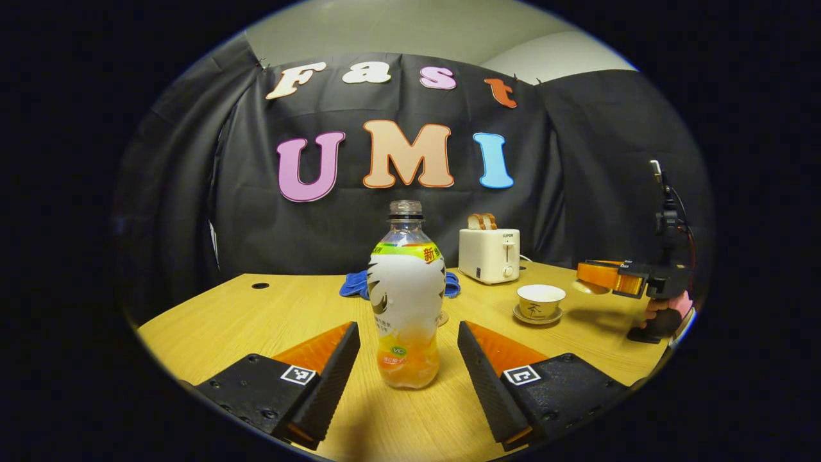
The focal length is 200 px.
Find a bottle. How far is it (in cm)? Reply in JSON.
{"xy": [406, 267], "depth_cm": 13.6}
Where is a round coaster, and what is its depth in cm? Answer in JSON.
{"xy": [517, 313], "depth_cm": 29.5}
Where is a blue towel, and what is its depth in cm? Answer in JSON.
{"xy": [355, 286], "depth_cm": 50.3}
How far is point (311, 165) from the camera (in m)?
0.727
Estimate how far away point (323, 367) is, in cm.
7.5
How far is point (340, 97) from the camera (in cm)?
71.1
